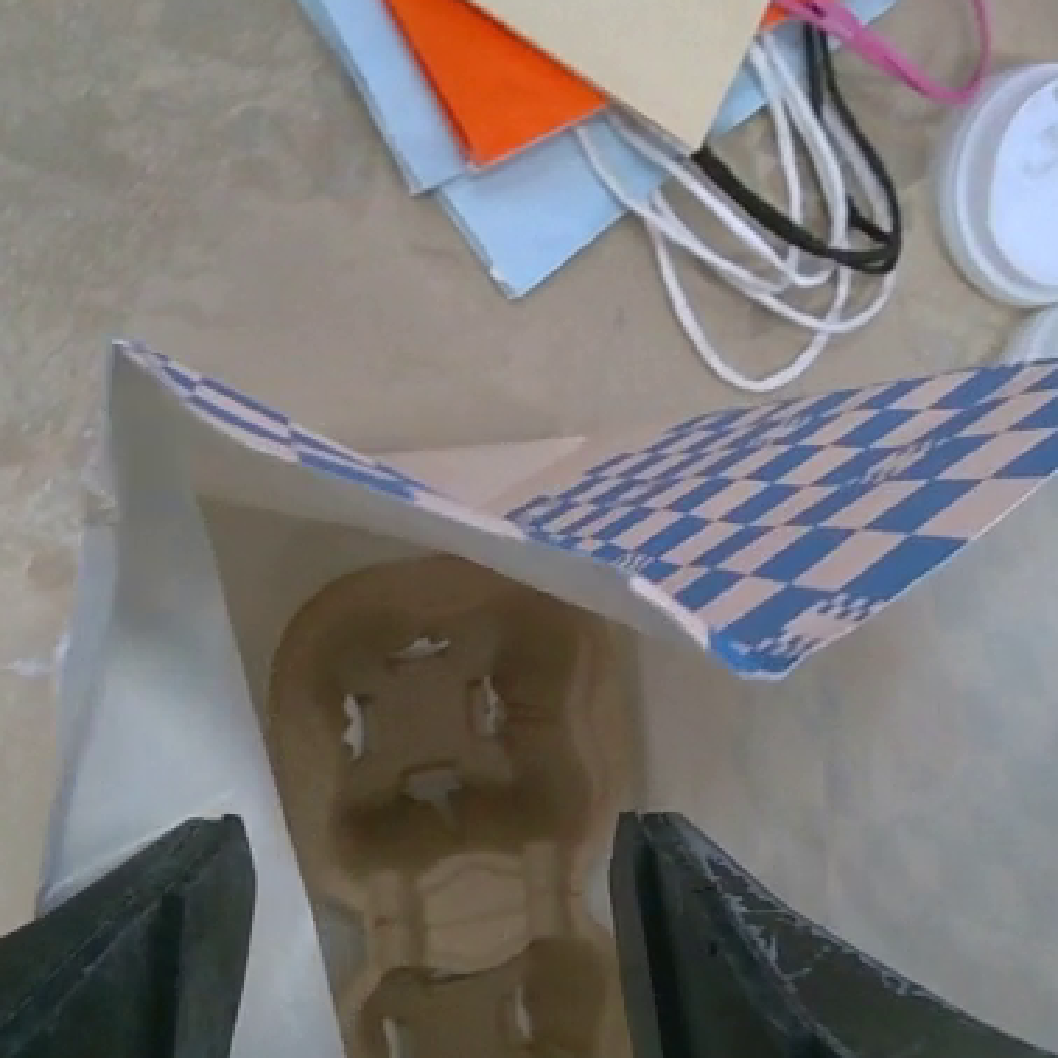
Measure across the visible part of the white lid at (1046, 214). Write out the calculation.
Actual span ≈ 8.7 cm
Opposite edges: (1034, 65), (1054, 299)
Apparent span = √((1054 - 1034)² + (299 - 65)²) = 235 px
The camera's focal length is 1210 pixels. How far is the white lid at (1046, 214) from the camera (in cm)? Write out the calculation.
Depth = focal length · actual span / apparent span = 1210 · 8.7 / 235 = 44.8 cm
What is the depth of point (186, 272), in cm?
37.1
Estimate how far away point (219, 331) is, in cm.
37.5
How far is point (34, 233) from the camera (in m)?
0.35
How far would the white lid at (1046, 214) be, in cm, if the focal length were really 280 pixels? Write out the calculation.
Depth = focal length · actual span / apparent span = 280 · 8.7 / 235 = 10.4 cm
